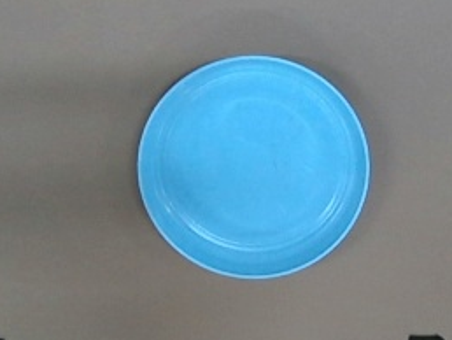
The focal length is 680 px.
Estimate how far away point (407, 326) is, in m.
0.626
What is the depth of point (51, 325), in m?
0.636
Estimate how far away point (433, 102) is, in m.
0.587
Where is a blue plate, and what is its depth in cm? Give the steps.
Pixel: (254, 167)
Opposite edges: (137, 168), (370, 168)
Apparent size = 370 − 137 = 233 px
True size ≈ 19.8 cm
Distance = focal length × true size / apparent size = 680 × 19.8 / 233 = 57.8 cm
